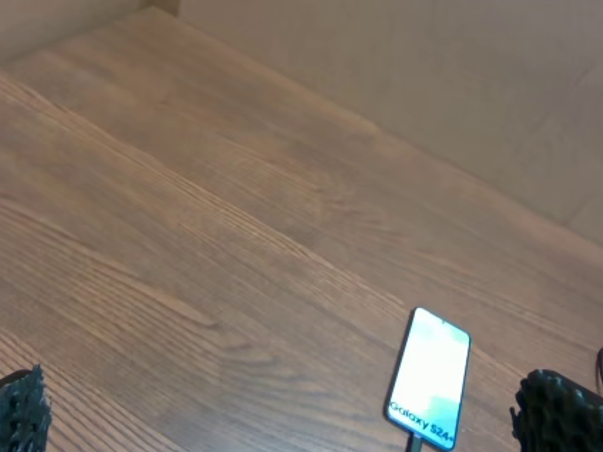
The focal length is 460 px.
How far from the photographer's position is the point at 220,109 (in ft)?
2.392

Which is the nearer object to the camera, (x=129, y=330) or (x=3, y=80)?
(x=129, y=330)

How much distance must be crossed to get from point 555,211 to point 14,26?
911mm

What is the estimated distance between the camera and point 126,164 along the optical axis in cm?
57.5

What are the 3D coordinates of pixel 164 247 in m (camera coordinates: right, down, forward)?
(-0.154, 0.024, 0.510)

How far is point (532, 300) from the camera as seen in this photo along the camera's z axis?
674mm

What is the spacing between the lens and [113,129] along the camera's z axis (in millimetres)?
613

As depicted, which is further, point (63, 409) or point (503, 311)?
point (503, 311)

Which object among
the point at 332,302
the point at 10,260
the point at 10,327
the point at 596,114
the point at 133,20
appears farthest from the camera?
the point at 133,20

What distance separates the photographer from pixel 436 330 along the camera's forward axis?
0.560m

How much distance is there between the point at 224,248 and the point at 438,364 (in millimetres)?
275

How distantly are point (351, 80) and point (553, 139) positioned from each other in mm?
346

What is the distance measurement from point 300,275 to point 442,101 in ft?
1.445

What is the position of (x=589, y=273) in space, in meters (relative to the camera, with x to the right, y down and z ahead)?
(0.460, 0.076, 0.769)

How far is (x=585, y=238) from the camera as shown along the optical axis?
83.8cm

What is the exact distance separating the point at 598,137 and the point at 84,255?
0.764m

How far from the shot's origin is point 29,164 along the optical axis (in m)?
0.520

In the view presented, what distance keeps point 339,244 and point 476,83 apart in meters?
0.378

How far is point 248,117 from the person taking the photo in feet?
2.418

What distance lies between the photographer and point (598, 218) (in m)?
0.822

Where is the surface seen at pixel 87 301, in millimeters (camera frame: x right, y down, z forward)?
(-207, 73, 434)

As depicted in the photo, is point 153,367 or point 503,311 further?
point 503,311

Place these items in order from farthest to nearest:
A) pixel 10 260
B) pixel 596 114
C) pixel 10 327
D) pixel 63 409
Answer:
1. pixel 596 114
2. pixel 10 260
3. pixel 10 327
4. pixel 63 409
